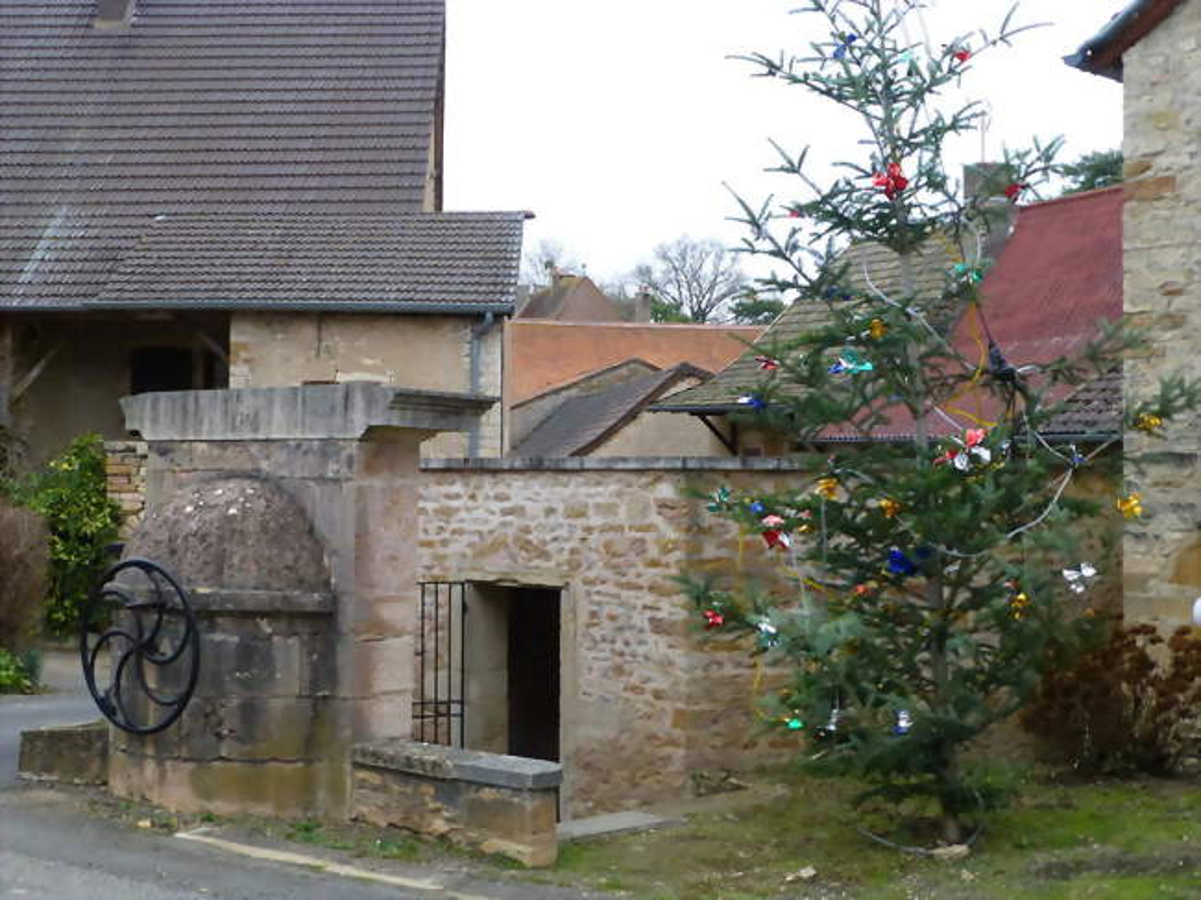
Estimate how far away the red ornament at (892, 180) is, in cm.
757.4
